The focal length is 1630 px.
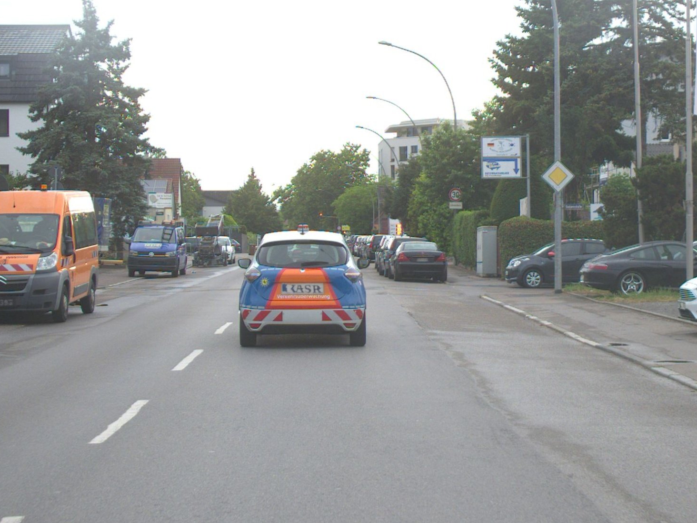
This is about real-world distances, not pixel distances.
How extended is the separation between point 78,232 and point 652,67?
90.9 feet

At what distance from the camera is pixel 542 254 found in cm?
4807

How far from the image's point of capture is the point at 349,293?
76.5ft

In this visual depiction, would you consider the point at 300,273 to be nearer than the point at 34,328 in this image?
Yes

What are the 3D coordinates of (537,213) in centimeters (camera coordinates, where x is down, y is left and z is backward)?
(-150, -596, -5154)

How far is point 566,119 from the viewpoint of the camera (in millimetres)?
52827

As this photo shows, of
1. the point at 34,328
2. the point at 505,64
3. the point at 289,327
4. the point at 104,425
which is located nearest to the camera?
the point at 104,425

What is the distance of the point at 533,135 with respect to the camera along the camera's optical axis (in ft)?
171

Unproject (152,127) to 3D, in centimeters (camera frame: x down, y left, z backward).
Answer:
(-604, 895, -7433)

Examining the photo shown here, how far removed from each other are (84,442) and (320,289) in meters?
9.03

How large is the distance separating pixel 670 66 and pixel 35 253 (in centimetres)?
2795

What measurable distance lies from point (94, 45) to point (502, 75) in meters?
19.6

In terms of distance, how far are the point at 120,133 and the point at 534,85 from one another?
21912 mm

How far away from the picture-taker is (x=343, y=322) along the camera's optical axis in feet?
68.9

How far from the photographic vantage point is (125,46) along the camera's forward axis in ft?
243

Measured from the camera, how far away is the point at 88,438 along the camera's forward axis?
484 inches

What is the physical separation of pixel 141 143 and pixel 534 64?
21120 mm

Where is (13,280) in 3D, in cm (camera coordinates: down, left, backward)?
(33, 599, -2916)

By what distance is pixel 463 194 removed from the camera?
7236 centimetres

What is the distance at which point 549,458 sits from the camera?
1116 centimetres

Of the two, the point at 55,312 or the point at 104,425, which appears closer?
the point at 104,425

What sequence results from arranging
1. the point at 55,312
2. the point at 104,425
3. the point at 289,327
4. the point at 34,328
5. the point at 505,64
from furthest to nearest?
the point at 505,64 → the point at 55,312 → the point at 34,328 → the point at 289,327 → the point at 104,425

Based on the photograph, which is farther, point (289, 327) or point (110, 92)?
point (110, 92)
